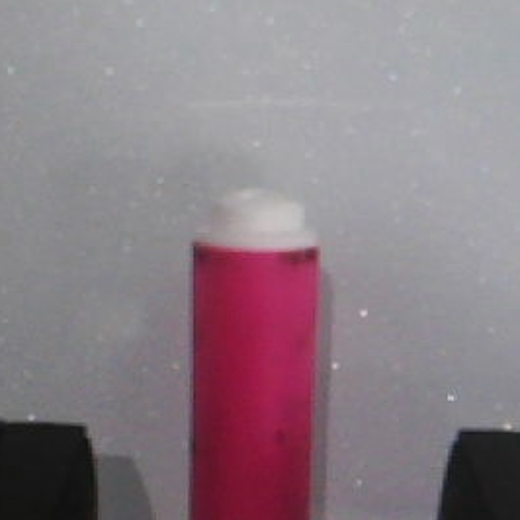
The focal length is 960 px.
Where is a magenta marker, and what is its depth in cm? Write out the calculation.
Location: (259, 247)
Edge pixels: (192, 490), (309, 492)
Span in pixels = sqrt((309 - 192)**2 + (492 - 490)**2) = 117 px
True span ~ 1.4 cm
Distance from the camera = focal length * true span / span in pixels = 960 * 1.4 / 117 = 11.5 cm
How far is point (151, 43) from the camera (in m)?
0.12
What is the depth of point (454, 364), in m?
0.12
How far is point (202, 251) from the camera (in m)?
0.11
